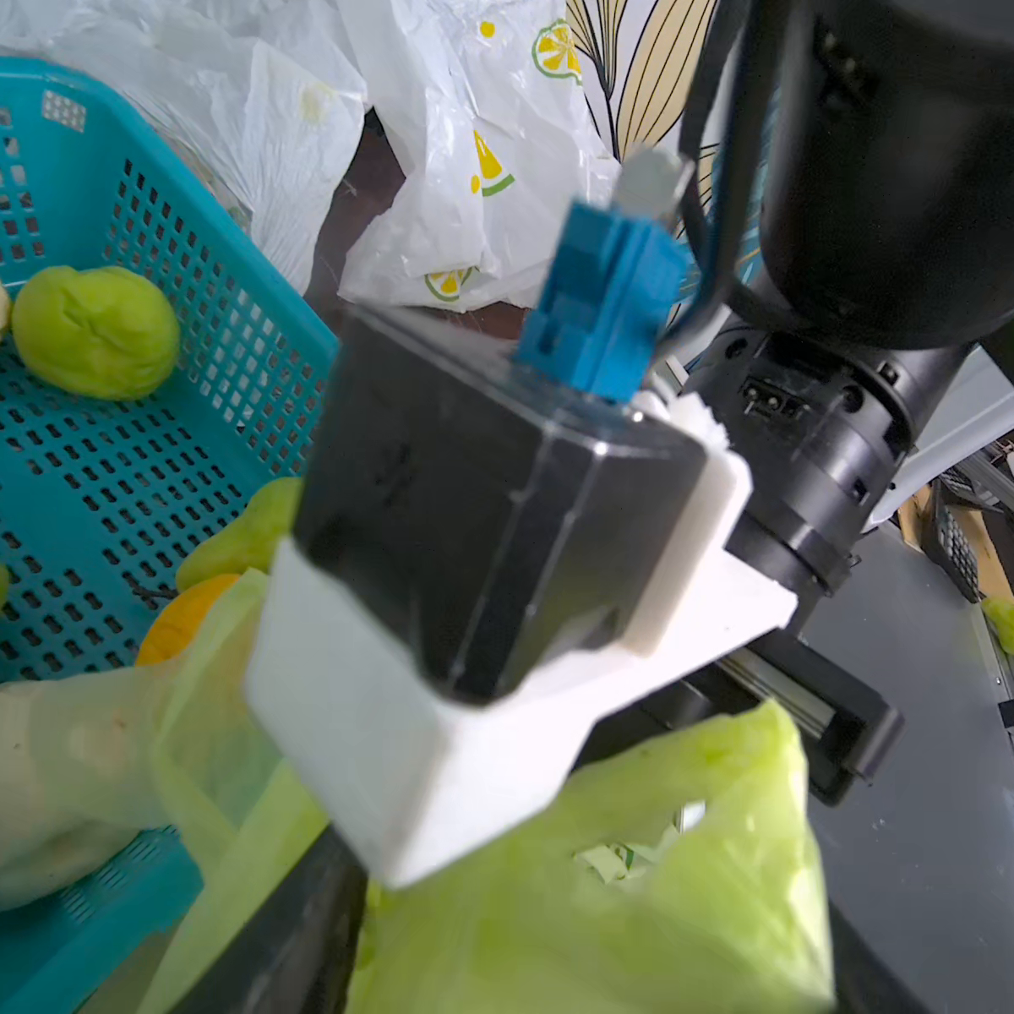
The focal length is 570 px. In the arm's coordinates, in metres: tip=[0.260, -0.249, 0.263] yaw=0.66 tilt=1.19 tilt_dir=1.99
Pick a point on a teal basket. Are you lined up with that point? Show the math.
Teal basket: pixel (12, 149)
Spot straight below the gripper: (274, 917)
Gap right in the picture ≈ -0.231 m
Gap up in the picture ≈ 0.309 m
Picture right, in the arm's axes = (cos(yaw), sin(yaw)) = (cos(0.66), sin(0.66)) = (0.790, 0.613)
Picture up, in the arm's axes = (-sin(yaw), cos(yaw)) = (-0.613, 0.790)
Move = gap right * picture right + gap up * picture up = -0.231 * (0.790, 0.613) + 0.309 * (-0.613, 0.790) = (-0.372, 0.103) m
Target = tip + move = (0.260, -0.249) + (-0.372, 0.103) = (-0.112, -0.146) m
Distance to move = sqrt((-0.372)^2 + 0.103^2) = 0.386 m
Lined up (within 0.02 m)? 0.386 >= 0.02, so no
